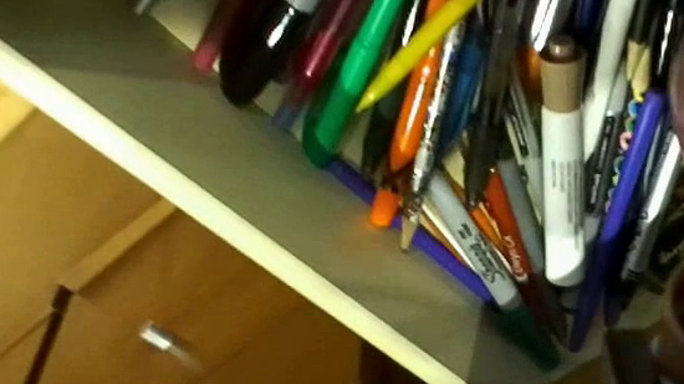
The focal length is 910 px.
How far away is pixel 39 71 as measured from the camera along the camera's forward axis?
0.307 m

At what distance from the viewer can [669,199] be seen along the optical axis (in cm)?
36.7

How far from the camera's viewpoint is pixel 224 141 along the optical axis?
13.92 inches

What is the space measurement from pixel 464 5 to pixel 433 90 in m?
0.040

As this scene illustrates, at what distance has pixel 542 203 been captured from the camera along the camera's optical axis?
1.246ft

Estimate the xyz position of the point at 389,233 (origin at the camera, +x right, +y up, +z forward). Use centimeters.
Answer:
(2.1, -1.8, 40.1)

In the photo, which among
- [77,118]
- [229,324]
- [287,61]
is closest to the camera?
[77,118]

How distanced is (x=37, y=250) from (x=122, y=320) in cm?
31.5

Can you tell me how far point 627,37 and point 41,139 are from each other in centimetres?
106.0

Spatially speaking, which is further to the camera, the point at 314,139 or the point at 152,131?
the point at 314,139

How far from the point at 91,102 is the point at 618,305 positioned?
0.240 metres

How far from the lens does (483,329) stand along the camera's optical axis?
41.0cm

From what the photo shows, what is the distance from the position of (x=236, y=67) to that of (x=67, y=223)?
602mm

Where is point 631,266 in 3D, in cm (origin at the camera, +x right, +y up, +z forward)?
(12.4, -3.1, 38.0)

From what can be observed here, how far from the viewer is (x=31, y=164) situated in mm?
1233

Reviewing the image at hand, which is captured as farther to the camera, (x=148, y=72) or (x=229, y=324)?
(x=229, y=324)

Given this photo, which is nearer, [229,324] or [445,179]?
[445,179]

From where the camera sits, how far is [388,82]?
1.122 feet

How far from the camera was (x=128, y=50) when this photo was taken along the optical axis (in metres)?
0.346

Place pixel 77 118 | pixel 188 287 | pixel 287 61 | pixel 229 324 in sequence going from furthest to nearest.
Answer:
pixel 188 287 > pixel 229 324 > pixel 287 61 > pixel 77 118

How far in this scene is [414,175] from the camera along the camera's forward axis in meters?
0.371

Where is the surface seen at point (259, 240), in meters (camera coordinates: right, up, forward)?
(-0.028, -0.018, 0.337)

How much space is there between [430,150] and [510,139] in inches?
1.34
